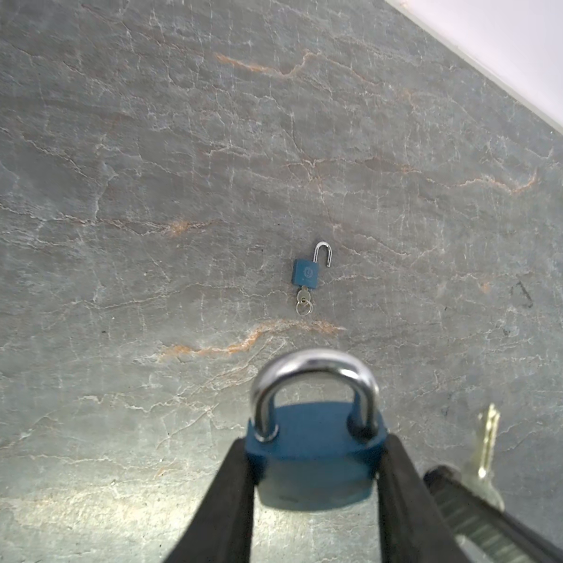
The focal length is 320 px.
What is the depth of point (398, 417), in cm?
34.5
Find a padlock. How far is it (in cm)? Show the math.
Pixel: (313, 444)
Edge pixels: (245, 444), (380, 415)
Size in pixels = sqrt((380 - 245)^2 + (444 - 415)^2) = 138 px
True size ≈ 3.6 cm
Distance = focal length * true size / size in pixels = 320 * 3.6 / 138 = 8.3 cm
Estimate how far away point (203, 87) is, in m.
0.305
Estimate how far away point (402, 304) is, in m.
0.365
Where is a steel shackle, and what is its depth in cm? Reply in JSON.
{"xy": [316, 362], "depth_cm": 7.4}
